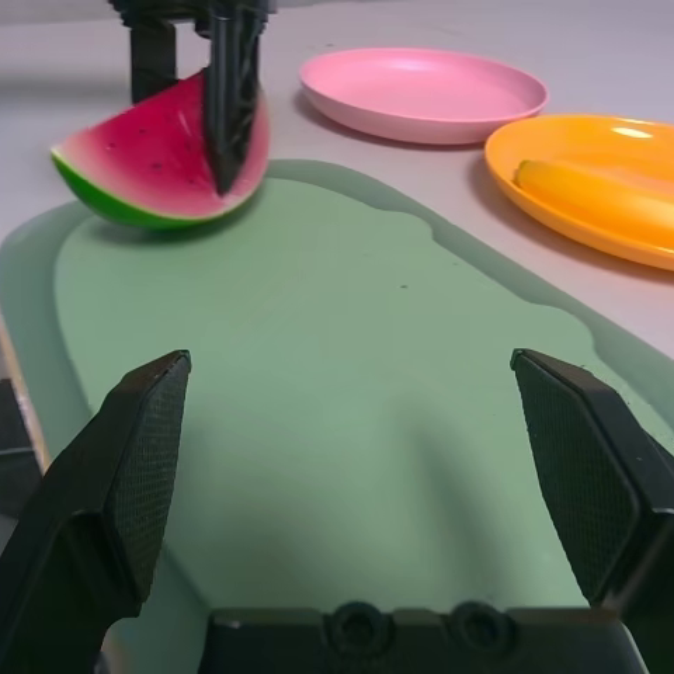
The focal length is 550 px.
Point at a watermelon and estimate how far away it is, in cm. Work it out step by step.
Location: (136, 167)
Endpoints: (143, 101), (204, 221)
Size in the image = √((204 − 143)² + (221 − 101)²) = 135 px
Real size ≈ 6.0 cm
Distance from the camera = focal length × real size / size in the image = 550 × 6.0 / 135 = 24.4 cm
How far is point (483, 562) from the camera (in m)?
0.157
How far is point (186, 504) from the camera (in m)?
0.167
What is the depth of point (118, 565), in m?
0.083
